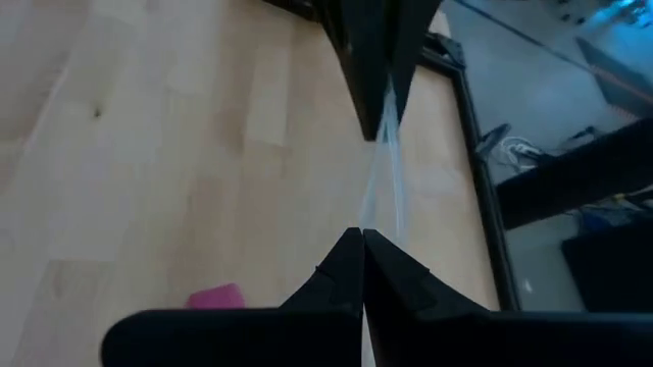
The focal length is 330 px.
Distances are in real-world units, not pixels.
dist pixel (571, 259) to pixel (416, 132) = 73.6in
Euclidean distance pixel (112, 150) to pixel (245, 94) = 6.0in
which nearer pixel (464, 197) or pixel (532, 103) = pixel (464, 197)
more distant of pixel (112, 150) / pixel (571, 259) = pixel (571, 259)
